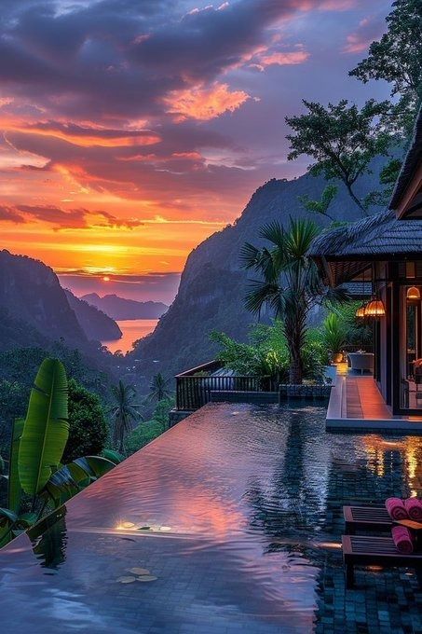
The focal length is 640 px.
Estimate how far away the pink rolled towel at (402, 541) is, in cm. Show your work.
Opposite edges: (398, 525), (407, 554)
True size ≈ 21.9 cm
Size in pixels = sqrt((407 - 398)^2 + (554 - 525)^2) = 30 px
Depth = focal length * true size / size in pixels = 640 * 21.9 / 30 = 467.2 cm
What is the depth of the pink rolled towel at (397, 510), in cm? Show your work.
Opposite edges: (392, 497), (398, 520)
True size ≈ 19.3 cm
Size in pixels = sqrt((398 - 392)^2 + (520 - 497)^2) = 24 px
Depth = focal length * true size / size in pixels = 640 * 19.3 / 24 = 514.7 cm
